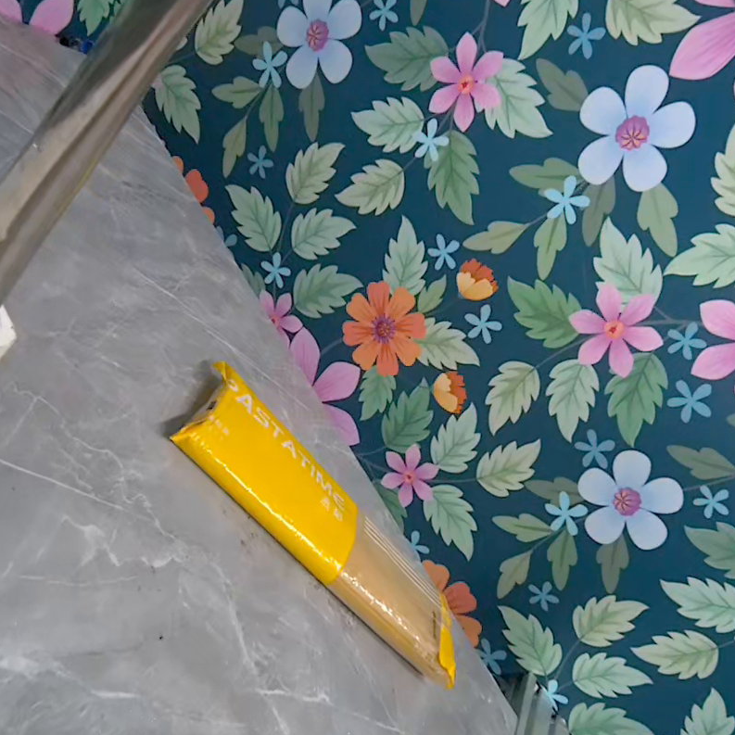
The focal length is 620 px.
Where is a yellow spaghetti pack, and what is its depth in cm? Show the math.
Location: (234, 438)
Opposite edges: (204, 406), (455, 666)
Span in the image = √((455 − 204)² + (666 − 406)²) = 361 px
Real span ≈ 26.5 cm
Distance from the camera = focal length × real span ÷ span in the image = 620 × 26.5 ÷ 361 = 45.5 cm
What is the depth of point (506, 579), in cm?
63.5
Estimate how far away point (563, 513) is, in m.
0.600
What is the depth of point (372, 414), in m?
0.657
